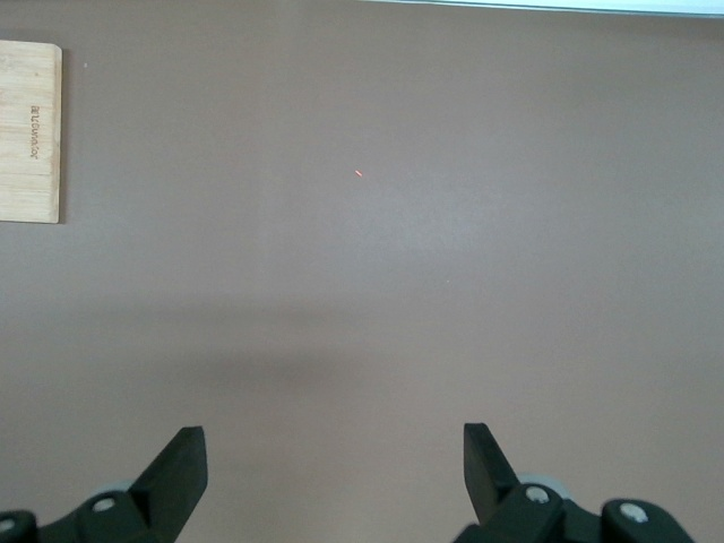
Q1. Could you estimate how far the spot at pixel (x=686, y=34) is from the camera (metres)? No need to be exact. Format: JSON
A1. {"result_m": 0.60}

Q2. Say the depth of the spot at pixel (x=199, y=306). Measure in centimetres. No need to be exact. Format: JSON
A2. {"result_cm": 61}

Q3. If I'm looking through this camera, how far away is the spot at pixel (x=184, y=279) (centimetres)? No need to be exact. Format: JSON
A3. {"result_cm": 61}

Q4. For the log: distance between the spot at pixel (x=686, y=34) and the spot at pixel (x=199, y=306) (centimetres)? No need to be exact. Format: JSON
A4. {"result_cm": 78}

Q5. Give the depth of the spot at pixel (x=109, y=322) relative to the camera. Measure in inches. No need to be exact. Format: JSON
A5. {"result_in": 24}

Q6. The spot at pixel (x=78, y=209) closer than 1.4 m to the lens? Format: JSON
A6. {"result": true}

